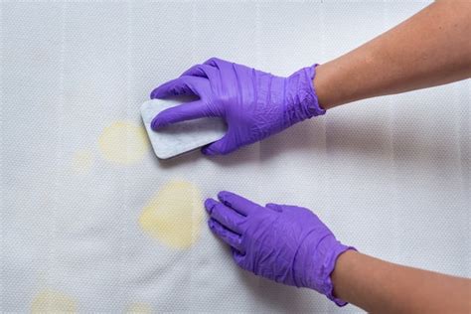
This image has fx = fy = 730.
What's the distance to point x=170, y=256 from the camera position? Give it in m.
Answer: 0.883 m or so.
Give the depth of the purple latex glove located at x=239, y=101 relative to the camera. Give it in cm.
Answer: About 87.2 cm from the camera.
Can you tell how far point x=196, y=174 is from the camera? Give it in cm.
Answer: Around 90.4 cm.
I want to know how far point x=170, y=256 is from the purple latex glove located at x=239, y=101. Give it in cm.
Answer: About 20.6 cm, straight-line.
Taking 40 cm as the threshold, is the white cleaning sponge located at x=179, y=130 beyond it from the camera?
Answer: yes
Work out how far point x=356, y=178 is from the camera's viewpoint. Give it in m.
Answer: Estimated at 0.930 m.
